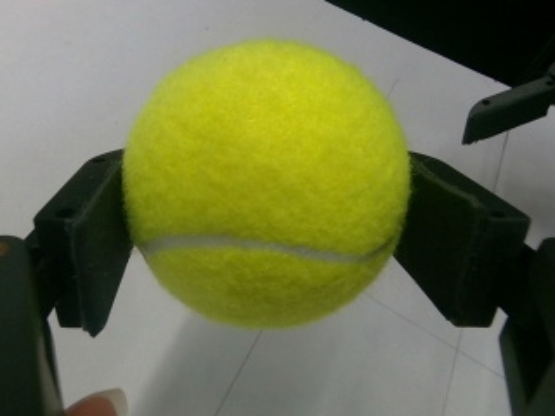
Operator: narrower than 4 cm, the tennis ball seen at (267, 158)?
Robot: no
